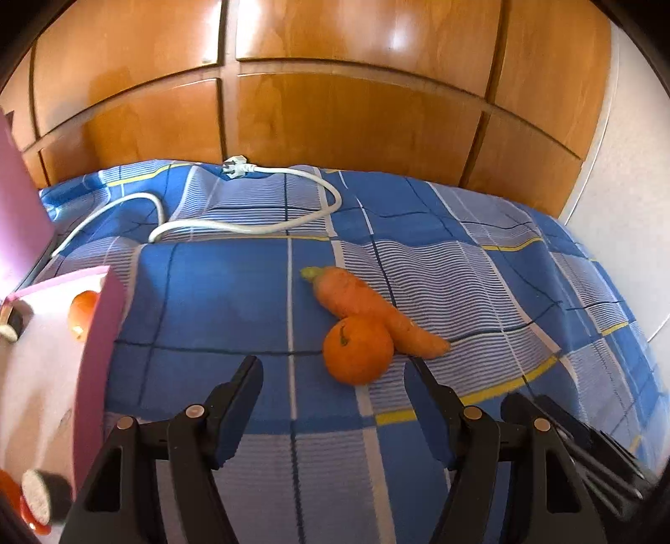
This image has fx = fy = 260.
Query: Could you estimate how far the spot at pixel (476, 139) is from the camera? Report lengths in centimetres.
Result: 32.1
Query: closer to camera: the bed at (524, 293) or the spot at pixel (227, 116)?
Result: bed at (524, 293)
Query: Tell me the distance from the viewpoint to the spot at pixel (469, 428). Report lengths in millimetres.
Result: 63
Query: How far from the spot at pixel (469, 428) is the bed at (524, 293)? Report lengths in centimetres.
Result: 21.8
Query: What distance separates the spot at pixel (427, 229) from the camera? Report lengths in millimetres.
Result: 254
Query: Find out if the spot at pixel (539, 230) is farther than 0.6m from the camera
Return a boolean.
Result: false
